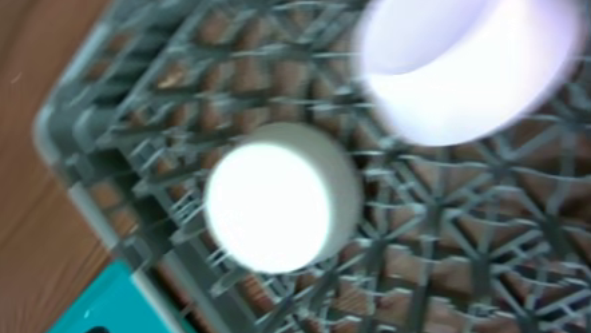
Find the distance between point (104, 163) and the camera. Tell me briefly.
409 millimetres from the camera.

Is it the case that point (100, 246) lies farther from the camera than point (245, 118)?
yes

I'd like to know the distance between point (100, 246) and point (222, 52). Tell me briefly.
Roughly 285 millimetres.

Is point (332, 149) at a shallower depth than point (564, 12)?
no

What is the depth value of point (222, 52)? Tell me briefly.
That's 394 millimetres.

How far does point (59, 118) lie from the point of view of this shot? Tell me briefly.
374 millimetres.

